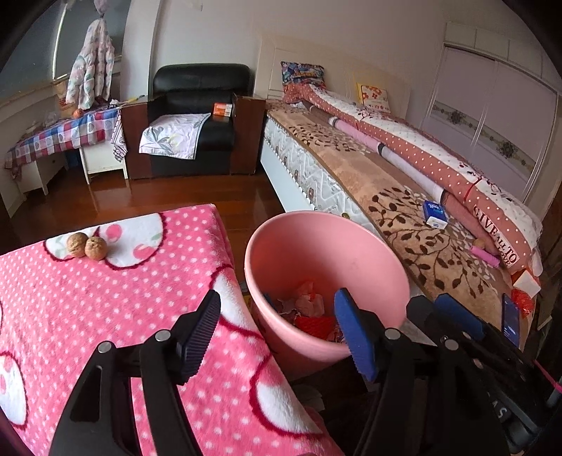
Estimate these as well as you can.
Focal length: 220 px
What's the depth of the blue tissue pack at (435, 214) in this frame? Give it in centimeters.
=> 40.7 centimeters
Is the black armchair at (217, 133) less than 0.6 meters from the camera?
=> no
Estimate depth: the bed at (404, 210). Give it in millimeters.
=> 447 millimeters
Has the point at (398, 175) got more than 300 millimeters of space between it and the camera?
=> yes
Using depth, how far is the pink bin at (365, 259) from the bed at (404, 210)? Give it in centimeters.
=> 20.7 centimeters
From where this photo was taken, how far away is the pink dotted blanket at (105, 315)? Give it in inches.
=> 7.1 inches
